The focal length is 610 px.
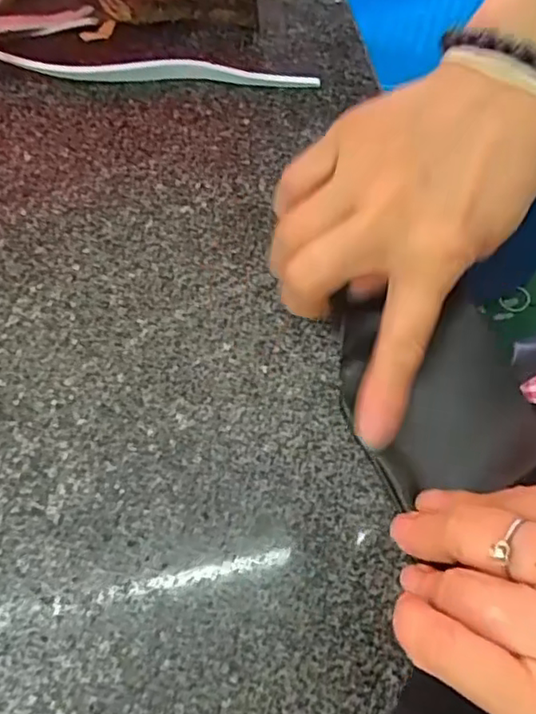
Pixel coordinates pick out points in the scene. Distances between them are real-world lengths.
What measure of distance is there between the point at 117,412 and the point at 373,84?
22.4cm

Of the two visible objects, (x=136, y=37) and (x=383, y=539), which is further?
(x=136, y=37)

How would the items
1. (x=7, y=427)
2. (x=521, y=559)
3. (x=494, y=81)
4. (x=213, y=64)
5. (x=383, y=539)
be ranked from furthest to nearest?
(x=213, y=64)
(x=7, y=427)
(x=383, y=539)
(x=494, y=81)
(x=521, y=559)

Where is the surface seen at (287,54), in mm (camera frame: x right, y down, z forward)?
(11, -175, 344)

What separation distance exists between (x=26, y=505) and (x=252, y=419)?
0.10m

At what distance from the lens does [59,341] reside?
0.28m

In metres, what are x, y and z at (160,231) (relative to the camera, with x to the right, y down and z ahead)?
(-0.054, -0.063, 0.304)

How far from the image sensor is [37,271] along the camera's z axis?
301 mm

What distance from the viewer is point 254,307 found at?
0.28 m

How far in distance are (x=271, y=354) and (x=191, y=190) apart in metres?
0.10

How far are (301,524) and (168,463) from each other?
2.37 inches

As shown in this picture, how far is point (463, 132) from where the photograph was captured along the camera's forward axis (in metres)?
0.22

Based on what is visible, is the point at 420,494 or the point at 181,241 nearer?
the point at 420,494

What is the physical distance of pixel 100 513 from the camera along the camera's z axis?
0.836 feet

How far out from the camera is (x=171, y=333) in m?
0.28

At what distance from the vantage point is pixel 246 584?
0.24 m

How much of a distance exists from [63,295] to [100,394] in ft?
0.18

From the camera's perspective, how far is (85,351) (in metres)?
0.28

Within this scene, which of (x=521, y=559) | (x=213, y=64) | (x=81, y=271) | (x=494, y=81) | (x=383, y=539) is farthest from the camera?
(x=213, y=64)

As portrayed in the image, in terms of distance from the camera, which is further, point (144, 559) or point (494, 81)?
point (144, 559)

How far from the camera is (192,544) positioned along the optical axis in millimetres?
247

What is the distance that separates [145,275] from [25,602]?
14.6 cm

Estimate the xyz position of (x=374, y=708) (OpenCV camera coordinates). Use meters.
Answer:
(0.037, 0.122, 0.222)
